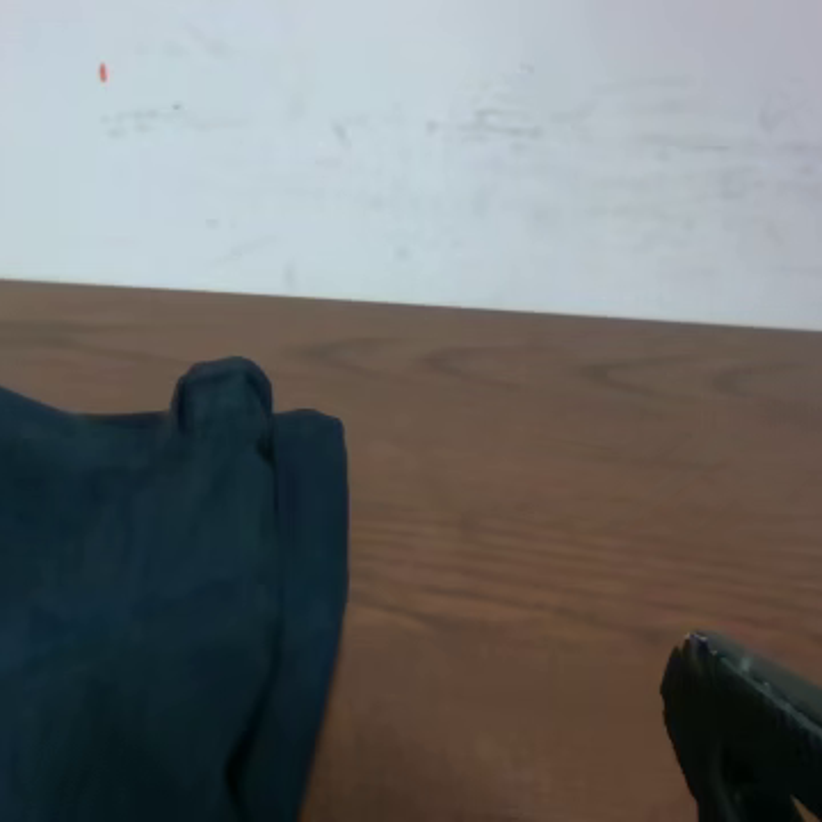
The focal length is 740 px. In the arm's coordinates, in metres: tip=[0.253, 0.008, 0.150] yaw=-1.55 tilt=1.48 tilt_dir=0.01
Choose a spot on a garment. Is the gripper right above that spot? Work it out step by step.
Garment: at (115, 546)
Going straight down, the gripper lands: below the image
Error right in the image: about -0.076 m
Error up in the image: about 0.173 m
Image right, in the arm's axes = (cos(yaw), sin(yaw)) = (cos(-1.55), sin(-1.55)) = (0.021, -1.000)
Image up, in the arm's axes = (-sin(yaw), cos(yaw)) = (1.000, 0.021)
Move = error right * image right + error up * image up = -0.076 * (0.021, -1.000) + 0.173 * (1.000, 0.021) = (0.171, 0.080) m
Goal = tip + move = (0.253, 0.008) + (0.171, 0.080) = (0.424, 0.088) m
Distance to move = sqrt(0.171^2 + 0.080^2) = 0.189 m
Lined up (within 0.02 m)? 0.189 >= 0.02, so no
